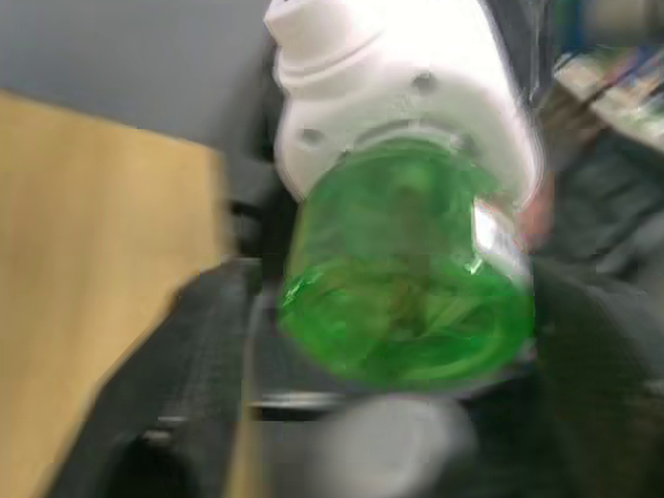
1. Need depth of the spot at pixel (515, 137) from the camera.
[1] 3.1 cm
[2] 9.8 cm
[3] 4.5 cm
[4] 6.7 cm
[2] 9.8 cm
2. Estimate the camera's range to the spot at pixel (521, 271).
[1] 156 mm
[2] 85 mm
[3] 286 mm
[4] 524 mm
[2] 85 mm
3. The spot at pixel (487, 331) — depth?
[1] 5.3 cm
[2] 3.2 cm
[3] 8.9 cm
[3] 8.9 cm
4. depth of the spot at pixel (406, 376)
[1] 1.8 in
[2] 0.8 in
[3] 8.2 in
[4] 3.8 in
[4] 3.8 in
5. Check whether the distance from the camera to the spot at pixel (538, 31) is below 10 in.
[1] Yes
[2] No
[1] Yes
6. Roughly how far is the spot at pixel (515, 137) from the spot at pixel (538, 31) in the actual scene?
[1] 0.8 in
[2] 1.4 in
[2] 1.4 in
